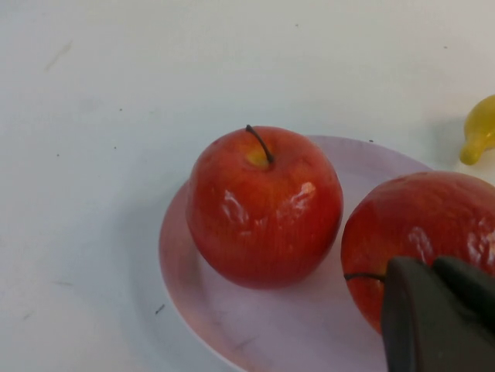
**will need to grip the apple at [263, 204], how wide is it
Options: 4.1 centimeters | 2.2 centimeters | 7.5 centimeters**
7.5 centimeters

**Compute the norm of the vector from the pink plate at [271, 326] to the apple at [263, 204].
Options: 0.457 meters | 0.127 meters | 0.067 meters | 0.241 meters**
0.067 meters

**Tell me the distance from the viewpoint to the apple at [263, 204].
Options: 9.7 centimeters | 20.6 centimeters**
20.6 centimeters

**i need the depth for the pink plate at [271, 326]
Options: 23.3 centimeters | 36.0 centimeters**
23.3 centimeters

